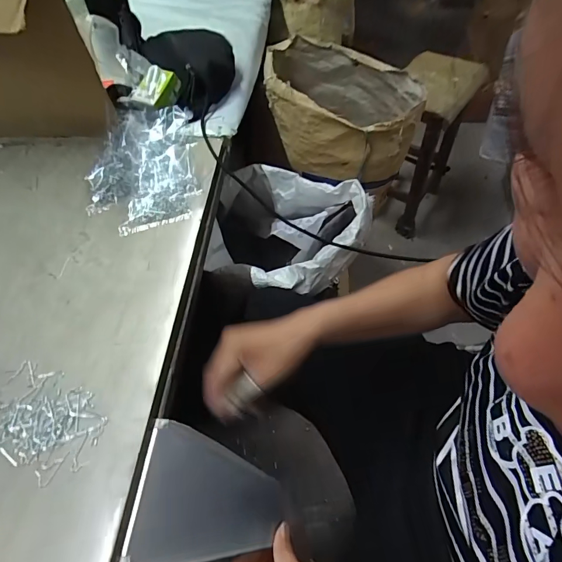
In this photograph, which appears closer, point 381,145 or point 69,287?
point 69,287

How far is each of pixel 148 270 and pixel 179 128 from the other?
280 mm

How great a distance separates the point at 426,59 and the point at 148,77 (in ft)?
3.414

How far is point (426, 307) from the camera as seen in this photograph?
439mm

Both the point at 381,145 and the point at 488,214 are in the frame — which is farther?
the point at 488,214

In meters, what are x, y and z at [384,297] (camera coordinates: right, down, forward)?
(0.117, 0.019, 0.434)

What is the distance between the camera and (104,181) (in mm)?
550

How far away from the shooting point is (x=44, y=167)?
594 millimetres

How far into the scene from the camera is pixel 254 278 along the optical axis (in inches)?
24.72

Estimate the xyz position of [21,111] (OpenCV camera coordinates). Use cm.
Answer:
(-40.0, -26.0, 59.1)

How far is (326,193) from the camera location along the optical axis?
688mm

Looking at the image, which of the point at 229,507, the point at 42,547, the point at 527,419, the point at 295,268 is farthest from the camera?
the point at 295,268

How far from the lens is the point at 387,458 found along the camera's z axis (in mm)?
464

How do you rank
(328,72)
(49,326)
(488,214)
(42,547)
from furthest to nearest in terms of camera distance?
1. (488,214)
2. (328,72)
3. (49,326)
4. (42,547)

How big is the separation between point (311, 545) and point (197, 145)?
0.569 metres

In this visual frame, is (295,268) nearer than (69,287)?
No

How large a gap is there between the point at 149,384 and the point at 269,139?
32.01 inches

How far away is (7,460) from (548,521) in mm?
416

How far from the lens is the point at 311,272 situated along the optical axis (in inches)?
24.23

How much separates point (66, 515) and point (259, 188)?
60.7 cm

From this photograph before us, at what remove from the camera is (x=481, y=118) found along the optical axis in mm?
1959

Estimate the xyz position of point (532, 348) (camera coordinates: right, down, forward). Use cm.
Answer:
(5.5, 1.5, 8.4)

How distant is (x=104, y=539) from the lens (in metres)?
0.305
